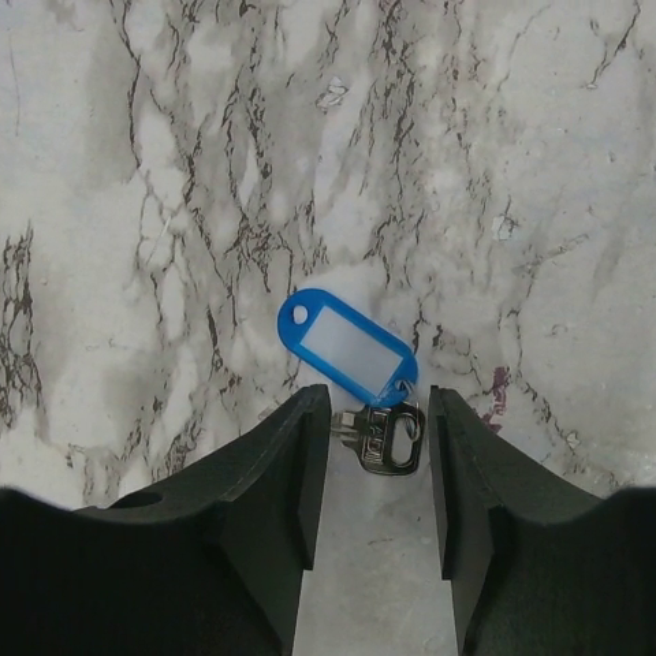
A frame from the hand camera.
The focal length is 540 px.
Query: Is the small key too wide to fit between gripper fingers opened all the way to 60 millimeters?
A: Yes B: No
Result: B: No
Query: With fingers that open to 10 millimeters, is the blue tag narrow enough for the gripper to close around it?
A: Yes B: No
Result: B: No
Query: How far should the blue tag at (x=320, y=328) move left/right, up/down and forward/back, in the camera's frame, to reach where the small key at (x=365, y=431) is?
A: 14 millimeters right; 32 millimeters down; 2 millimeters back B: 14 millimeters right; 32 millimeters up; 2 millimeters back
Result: A: 14 millimeters right; 32 millimeters down; 2 millimeters back
